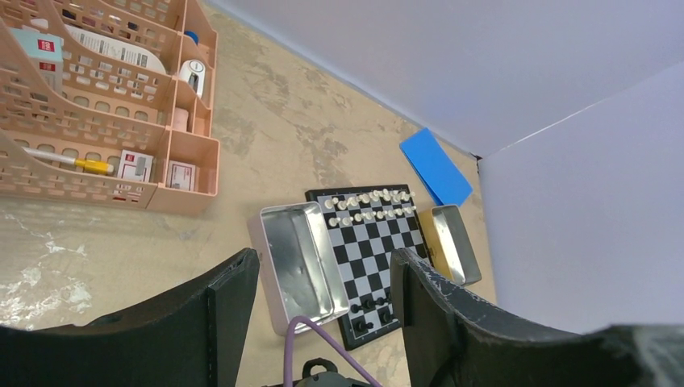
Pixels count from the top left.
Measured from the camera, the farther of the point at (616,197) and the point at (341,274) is the point at (616,197).
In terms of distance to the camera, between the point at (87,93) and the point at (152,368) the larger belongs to the point at (87,93).
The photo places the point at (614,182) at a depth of 81.8 centimeters.
